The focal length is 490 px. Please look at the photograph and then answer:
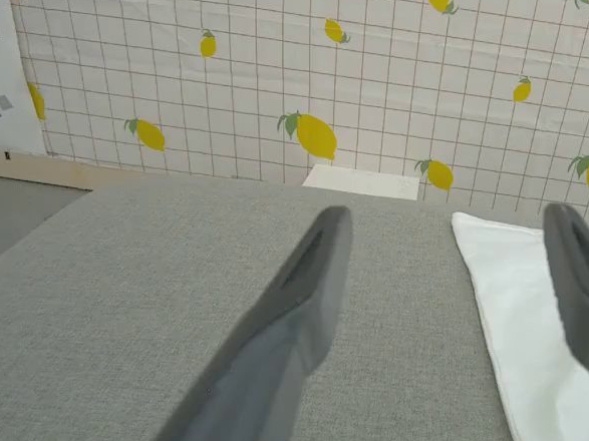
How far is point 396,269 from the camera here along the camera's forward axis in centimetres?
38.4

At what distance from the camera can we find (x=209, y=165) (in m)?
1.124

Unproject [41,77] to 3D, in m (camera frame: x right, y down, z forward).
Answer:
(-0.496, -0.291, 1.125)

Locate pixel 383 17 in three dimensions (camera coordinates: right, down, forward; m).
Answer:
(0.155, -0.366, 0.861)

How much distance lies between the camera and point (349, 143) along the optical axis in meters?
1.013

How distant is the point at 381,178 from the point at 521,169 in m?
0.288

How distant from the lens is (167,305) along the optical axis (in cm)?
36.1

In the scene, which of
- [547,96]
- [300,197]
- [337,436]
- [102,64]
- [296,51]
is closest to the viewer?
[337,436]

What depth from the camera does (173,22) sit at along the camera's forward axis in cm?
98.2

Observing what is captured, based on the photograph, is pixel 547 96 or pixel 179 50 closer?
pixel 547 96

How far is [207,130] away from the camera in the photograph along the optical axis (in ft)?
3.573

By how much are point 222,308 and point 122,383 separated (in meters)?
0.073

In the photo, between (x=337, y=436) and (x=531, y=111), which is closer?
(x=337, y=436)

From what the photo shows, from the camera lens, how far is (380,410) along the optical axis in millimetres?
276

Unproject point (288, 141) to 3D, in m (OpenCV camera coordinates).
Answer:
(-0.011, -0.163, 1.051)

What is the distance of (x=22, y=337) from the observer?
346 millimetres

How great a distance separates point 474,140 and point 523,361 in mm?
717

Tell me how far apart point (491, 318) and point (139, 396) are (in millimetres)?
215

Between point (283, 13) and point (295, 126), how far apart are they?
22.0 cm

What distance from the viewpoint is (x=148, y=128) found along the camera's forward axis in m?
1.126

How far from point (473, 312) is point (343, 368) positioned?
0.335 ft

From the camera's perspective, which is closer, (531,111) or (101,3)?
(531,111)

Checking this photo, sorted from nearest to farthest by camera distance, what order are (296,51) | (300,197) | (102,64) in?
(300,197) < (296,51) < (102,64)
